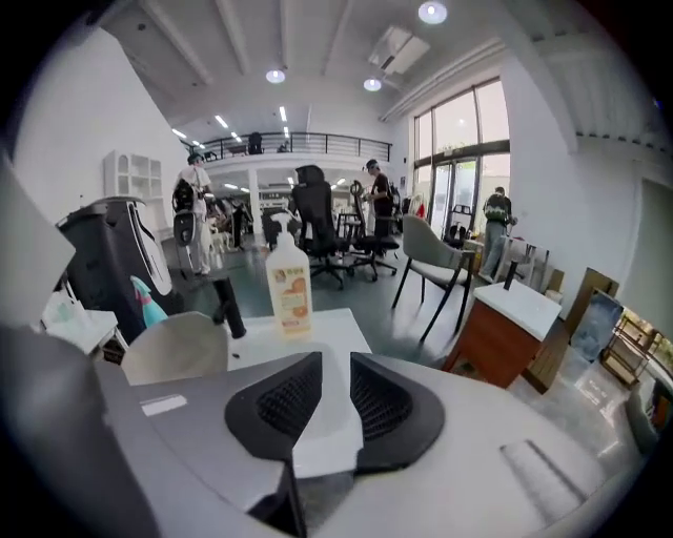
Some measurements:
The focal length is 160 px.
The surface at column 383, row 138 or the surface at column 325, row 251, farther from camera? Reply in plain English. It's the surface at column 383, row 138.
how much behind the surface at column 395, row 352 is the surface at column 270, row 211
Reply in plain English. By about 2.6 ft.
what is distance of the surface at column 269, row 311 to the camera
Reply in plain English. About 4.4 ft.
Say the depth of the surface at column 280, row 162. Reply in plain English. Approximately 15.2 ft.
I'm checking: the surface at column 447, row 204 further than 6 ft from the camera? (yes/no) yes
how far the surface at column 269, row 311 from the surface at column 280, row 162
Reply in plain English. About 18.0 ft, straight-line.
